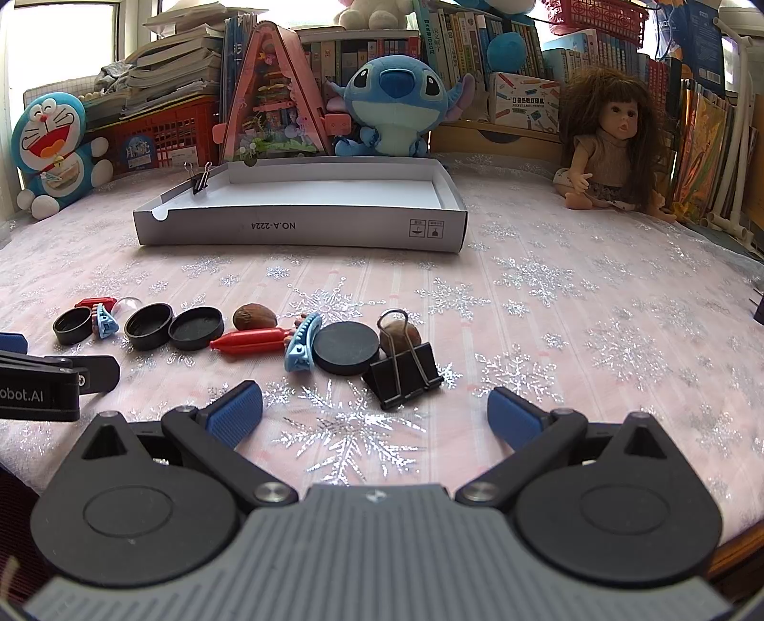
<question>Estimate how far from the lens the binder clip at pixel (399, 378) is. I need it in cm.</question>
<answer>16 cm</answer>
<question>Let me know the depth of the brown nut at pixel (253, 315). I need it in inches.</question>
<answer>7 in</answer>
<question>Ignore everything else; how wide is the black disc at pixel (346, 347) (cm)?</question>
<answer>3 cm</answer>
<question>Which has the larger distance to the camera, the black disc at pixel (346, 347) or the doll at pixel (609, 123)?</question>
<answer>the doll</answer>
